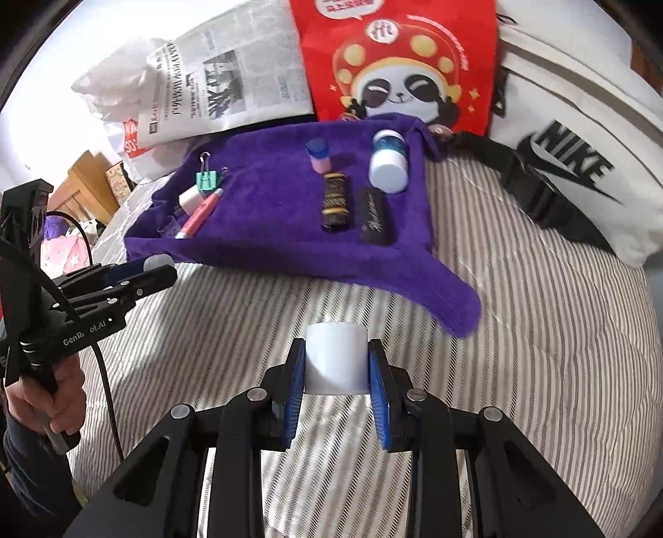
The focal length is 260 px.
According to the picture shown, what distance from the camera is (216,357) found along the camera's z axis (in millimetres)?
179

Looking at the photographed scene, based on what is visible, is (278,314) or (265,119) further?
(265,119)

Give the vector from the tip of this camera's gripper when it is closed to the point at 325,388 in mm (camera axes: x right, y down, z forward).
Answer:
(-6, 8, -30)

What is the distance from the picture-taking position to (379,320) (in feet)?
0.57

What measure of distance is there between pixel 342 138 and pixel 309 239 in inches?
6.22

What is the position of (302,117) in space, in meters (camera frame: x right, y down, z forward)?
(-0.048, -0.228, 0.300)

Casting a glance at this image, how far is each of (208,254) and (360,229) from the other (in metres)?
0.13

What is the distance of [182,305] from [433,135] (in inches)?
13.38

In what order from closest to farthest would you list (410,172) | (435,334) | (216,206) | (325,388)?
(325,388) → (435,334) → (410,172) → (216,206)

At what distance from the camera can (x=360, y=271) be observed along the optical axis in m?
0.17

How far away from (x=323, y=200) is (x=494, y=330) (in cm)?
18.2

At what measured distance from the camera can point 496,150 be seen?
23.0 centimetres

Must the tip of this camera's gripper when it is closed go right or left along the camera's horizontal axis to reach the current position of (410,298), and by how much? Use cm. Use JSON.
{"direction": "right", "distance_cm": 5.1}

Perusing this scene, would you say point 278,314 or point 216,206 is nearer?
point 278,314

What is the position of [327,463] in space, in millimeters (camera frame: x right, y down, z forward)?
(-6, 113, 128)

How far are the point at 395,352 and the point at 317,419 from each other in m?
0.07

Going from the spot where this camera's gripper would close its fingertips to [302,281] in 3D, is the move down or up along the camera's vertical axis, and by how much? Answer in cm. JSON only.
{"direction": "up", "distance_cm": 3.6}

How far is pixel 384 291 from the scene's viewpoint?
0.608ft

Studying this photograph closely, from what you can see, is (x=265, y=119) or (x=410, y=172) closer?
(x=410, y=172)

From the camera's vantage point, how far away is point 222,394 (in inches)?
6.37

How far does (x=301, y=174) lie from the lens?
274 mm

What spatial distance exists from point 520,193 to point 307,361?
10.05 inches

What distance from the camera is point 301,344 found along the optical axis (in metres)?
0.11

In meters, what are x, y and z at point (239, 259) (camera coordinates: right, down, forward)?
(-0.077, -0.017, 0.192)

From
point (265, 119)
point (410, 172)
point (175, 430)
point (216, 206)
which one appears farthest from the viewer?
point (265, 119)

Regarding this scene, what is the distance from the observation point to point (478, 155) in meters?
0.25

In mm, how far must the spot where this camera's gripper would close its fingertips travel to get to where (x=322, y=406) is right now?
50
